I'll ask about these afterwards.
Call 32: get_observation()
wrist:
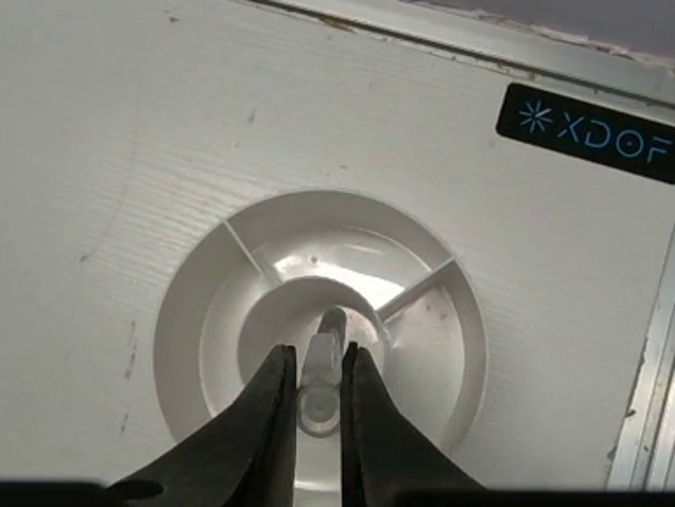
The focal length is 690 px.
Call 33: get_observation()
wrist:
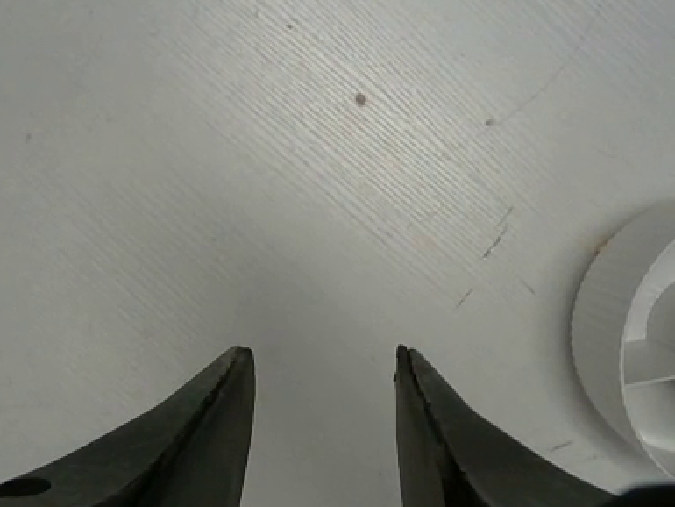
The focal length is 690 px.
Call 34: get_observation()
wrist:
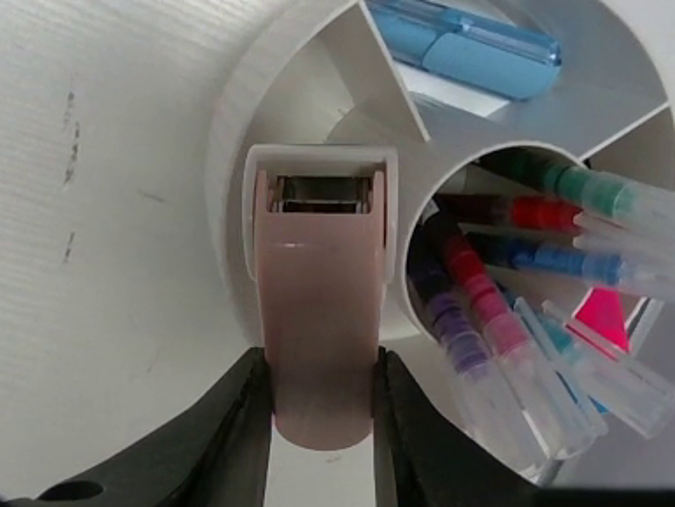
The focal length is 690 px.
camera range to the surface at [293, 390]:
138 mm.
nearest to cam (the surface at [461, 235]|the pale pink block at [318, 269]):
The pale pink block at [318, 269].
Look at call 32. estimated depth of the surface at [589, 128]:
403 mm.
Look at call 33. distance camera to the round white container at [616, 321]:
310 mm.
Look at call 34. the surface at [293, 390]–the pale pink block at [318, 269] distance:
31 mm.
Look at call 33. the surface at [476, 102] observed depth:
388 mm.
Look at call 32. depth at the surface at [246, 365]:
289 mm.
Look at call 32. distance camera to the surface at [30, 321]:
408 mm.
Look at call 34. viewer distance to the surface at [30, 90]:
249 mm.
